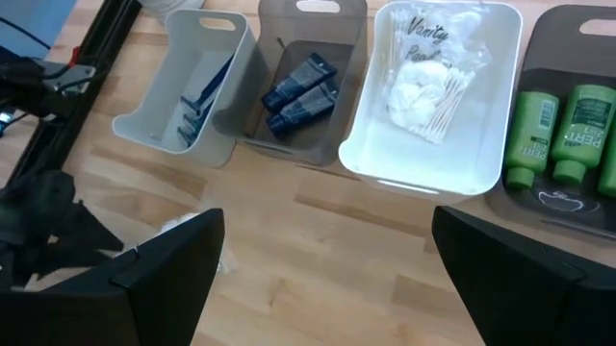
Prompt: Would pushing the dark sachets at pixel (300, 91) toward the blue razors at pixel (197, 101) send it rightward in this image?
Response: no

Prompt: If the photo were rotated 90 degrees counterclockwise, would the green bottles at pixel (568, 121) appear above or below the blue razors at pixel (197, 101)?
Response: above

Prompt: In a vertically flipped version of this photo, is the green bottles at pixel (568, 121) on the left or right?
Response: right

